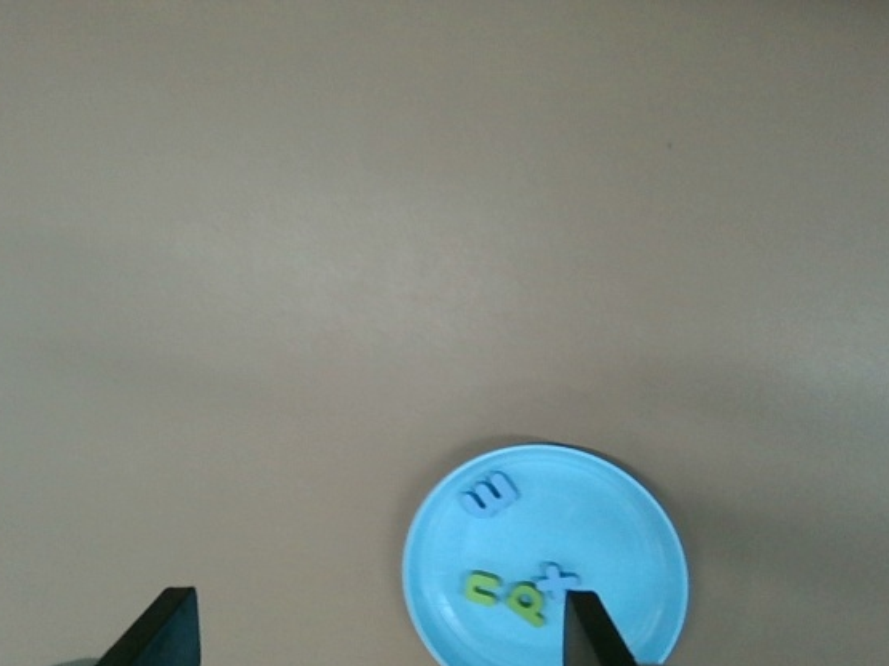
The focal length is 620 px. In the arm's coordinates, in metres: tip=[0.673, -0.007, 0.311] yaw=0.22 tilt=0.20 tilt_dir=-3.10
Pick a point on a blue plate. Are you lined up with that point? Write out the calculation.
Blue plate: at (537, 521)
Going straight down, the gripper lands at: (486, 456)
Gap right in the image ≈ 0.035 m
Gap up in the image ≈ -0.052 m
Image right, in the arm's axes = (cos(yaw), sin(yaw)) = (cos(0.22), sin(0.22)) = (0.976, 0.218)
Image up, in the arm's axes = (-sin(yaw), cos(yaw)) = (-0.218, 0.976)
Move = gap right * image right + gap up * image up = 0.035 * (0.976, 0.218) + (-0.052) * (-0.218, 0.976) = (0.045, -0.043) m
Target = tip + move = (0.673, -0.007) + (0.045, -0.043) = (0.718, -0.050) m
Distance to move = sqrt(0.045^2 + (-0.043)^2) = 0.062 m
Lined up (within 0.02 m)? 0.062 >= 0.02, so no
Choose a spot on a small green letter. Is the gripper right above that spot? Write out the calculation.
Small green letter: at (527, 599)
Going straight down, the gripper lands at: (486, 456)
Gap right in the image ≈ 0.026 m
Gap up in the image ≈ -0.112 m
Image right, in the arm's axes = (cos(yaw), sin(yaw)) = (cos(0.22), sin(0.22)) = (0.976, 0.218)
Image up, in the arm's axes = (-sin(yaw), cos(yaw)) = (-0.218, 0.976)
Move = gap right * image right + gap up * image up = 0.026 * (0.976, 0.218) + (-0.112) * (-0.218, 0.976) = (0.050, -0.104) m
Target = tip + move = (0.673, -0.007) + (0.050, -0.104) = (0.723, -0.111) m
Distance to move = sqrt(0.050^2 + (-0.104)^2) = 0.115 m
Lined up (within 0.02 m)? 0.115 >= 0.02, so no
